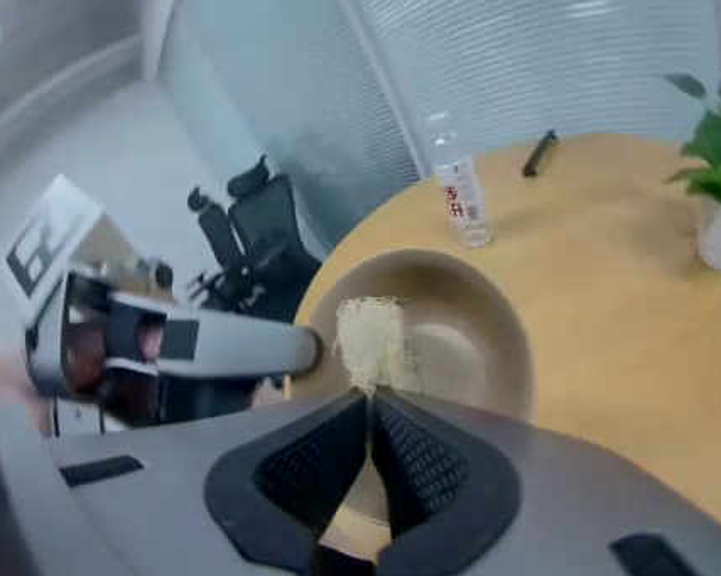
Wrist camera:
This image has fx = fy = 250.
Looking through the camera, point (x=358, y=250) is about 62.8 centimetres away.
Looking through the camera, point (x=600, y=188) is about 33.5 centimetres away.
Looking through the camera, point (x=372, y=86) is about 81.6 centimetres away.
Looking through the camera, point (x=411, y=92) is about 74.3 centimetres away.
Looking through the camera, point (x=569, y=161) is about 43.9 centimetres away.
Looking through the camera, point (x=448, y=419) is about 8.0 centimetres away.
